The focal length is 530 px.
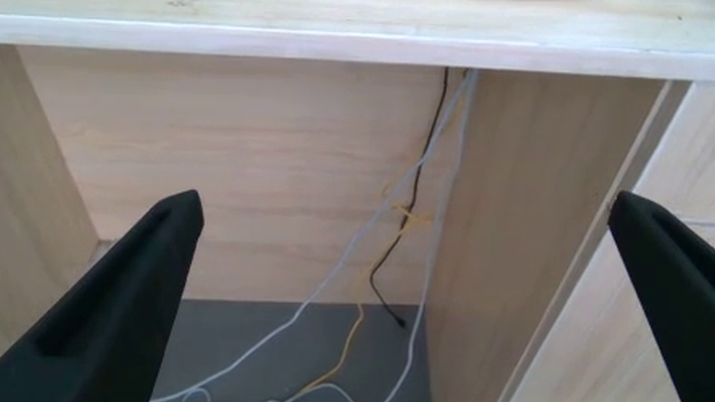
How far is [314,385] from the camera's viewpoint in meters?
1.220

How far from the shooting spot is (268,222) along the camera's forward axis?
1177 mm

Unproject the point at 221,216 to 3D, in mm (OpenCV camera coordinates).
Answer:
(-287, 35, 1165)

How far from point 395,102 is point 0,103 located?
0.638m

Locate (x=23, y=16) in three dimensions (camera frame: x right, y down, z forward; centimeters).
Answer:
(-18.1, -10.0, 30.5)

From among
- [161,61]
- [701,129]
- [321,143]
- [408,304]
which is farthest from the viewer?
[408,304]

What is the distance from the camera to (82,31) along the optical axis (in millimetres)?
304

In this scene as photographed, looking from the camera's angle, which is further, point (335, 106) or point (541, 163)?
point (335, 106)

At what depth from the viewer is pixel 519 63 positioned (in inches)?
12.60

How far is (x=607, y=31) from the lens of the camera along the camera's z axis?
13.37 inches

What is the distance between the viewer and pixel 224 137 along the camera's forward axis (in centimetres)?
102.2

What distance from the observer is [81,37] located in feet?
1.002

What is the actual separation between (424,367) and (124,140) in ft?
2.654

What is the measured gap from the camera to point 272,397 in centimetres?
119.9

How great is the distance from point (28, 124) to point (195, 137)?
27.5 centimetres

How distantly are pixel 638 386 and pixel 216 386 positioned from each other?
2.948 ft

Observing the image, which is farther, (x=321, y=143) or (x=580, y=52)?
(x=321, y=143)

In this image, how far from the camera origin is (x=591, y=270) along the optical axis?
1.575ft

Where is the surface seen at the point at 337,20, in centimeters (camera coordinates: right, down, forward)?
(-1.1, -10.5, 32.1)

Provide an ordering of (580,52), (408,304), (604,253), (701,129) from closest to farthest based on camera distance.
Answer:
(580,52) < (701,129) < (604,253) < (408,304)

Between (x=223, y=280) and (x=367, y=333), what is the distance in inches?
14.81

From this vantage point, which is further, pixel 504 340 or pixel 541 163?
pixel 504 340

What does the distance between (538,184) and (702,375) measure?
0.509 metres
